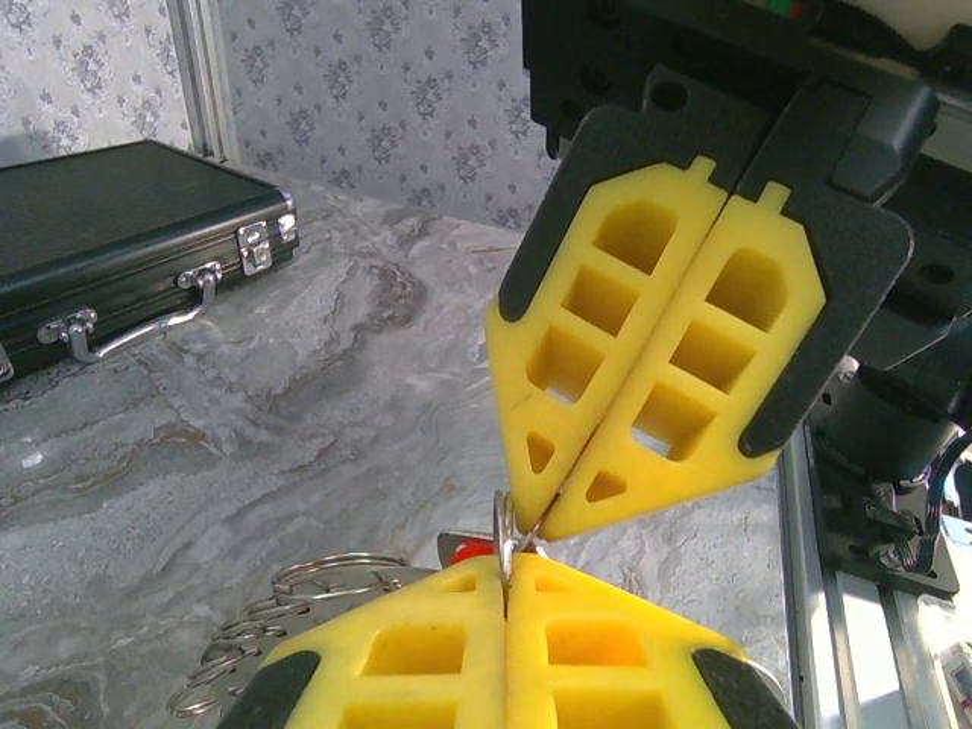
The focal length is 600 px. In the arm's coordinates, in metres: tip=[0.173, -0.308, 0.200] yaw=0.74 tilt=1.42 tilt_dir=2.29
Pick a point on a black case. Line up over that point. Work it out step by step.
Black case: pixel (123, 234)
Going straight down, the gripper lands at: (501, 589)
Error right in the picture: about -0.251 m
Error up in the picture: about 0.328 m
Picture right, in the arm's axes = (cos(yaw), sin(yaw)) = (cos(0.74), sin(0.74)) = (0.738, 0.674)
Picture up, in the arm's axes = (-sin(yaw), cos(yaw)) = (-0.674, 0.738)
Move = error right * picture right + error up * picture up = -0.251 * (0.738, 0.674) + 0.328 * (-0.674, 0.738) = (-0.406, 0.073) m
Goal = tip + move = (0.173, -0.308) + (-0.406, 0.073) = (-0.233, -0.235) m
Distance to move = sqrt((-0.406)^2 + 0.073^2) = 0.413 m
Lined up before moving (within 0.02 m)? 0.413 >= 0.02, so no
